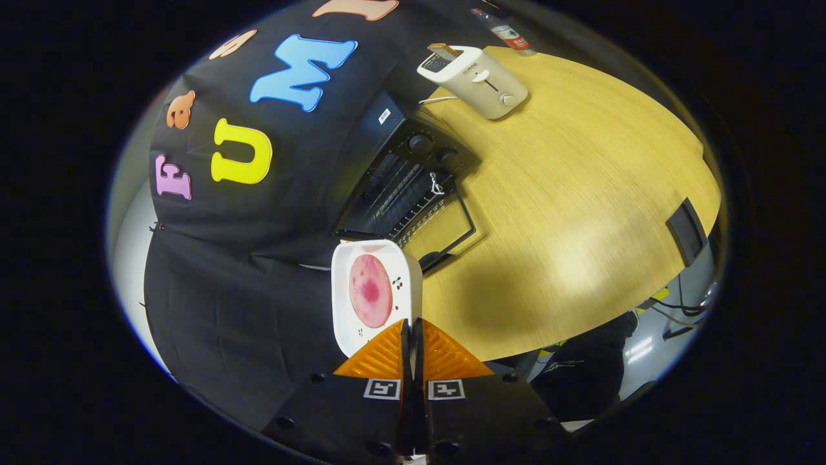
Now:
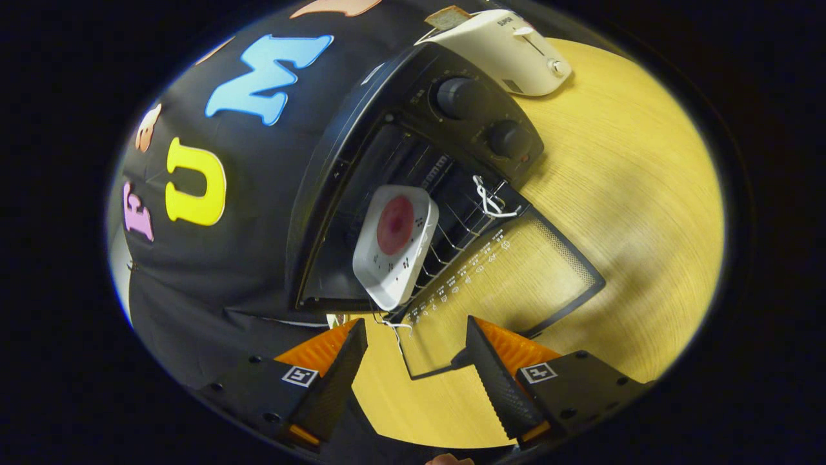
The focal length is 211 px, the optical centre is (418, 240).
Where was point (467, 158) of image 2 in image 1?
[428, 165]
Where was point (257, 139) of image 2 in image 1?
[297, 121]
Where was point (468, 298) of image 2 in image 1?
[427, 235]
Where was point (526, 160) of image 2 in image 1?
[463, 165]
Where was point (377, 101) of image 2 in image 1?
[385, 146]
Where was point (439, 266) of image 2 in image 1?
[412, 214]
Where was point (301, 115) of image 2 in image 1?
[334, 105]
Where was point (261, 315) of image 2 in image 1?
[282, 257]
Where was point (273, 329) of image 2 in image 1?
[292, 270]
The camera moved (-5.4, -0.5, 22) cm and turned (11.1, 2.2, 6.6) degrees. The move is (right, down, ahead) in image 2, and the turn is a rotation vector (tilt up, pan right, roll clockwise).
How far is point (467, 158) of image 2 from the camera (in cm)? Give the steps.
Match in image 1: (428, 165)
Lens distortion: too large to triangulate
Depth by eye: about 15.6 cm
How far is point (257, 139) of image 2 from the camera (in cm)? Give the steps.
Match in image 1: (297, 121)
Lens distortion: too large to triangulate
Depth by eye: about 38.3 cm
